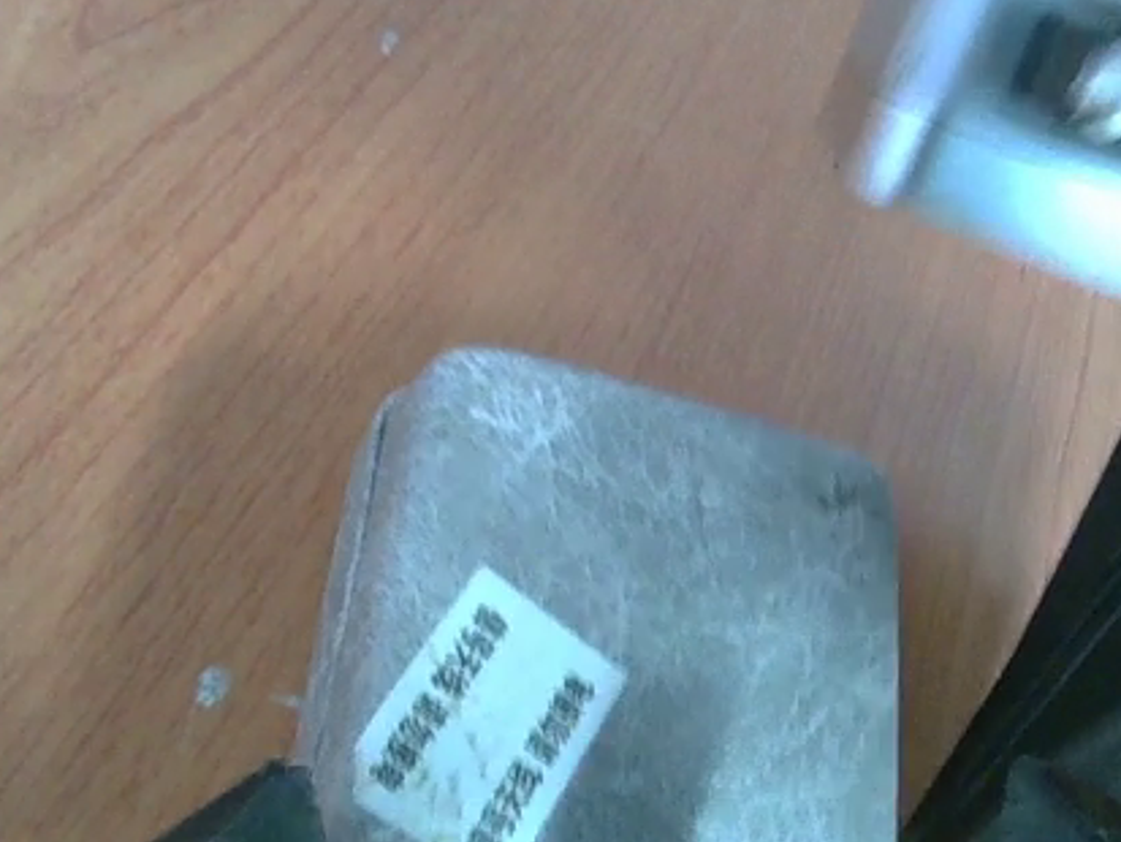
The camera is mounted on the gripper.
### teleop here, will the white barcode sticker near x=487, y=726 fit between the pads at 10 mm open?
No.

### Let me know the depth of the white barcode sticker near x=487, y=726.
10.6 cm.

